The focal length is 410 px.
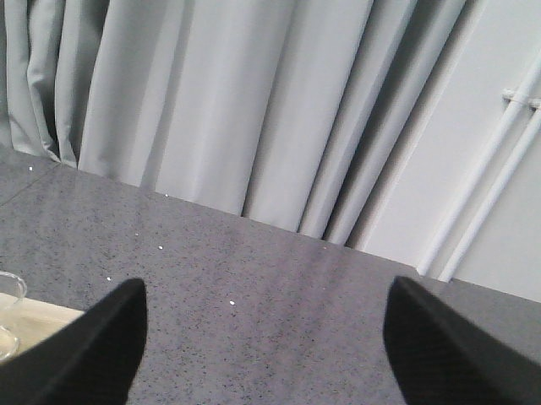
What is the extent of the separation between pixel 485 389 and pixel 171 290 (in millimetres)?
487

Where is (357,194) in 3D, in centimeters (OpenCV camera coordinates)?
(15.3, 0.2, 75.2)

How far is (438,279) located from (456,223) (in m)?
0.118

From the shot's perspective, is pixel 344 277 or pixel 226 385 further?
pixel 344 277

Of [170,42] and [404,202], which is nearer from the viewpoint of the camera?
[170,42]

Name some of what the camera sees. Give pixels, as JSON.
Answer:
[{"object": "beaker", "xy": [7, 326]}]

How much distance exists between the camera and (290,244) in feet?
2.378

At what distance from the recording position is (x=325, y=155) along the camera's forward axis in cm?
72.6

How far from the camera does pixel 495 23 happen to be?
0.631 m

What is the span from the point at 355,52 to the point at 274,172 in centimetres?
24.0

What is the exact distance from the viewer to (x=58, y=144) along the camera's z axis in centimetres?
70.5

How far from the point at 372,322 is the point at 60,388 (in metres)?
0.577

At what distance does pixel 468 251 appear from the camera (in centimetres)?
78.3

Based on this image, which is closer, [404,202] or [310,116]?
[310,116]

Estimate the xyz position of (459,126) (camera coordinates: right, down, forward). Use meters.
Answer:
(0.309, -0.112, 0.694)

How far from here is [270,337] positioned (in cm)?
50.1

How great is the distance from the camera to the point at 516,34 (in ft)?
2.084

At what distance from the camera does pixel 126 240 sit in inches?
22.93
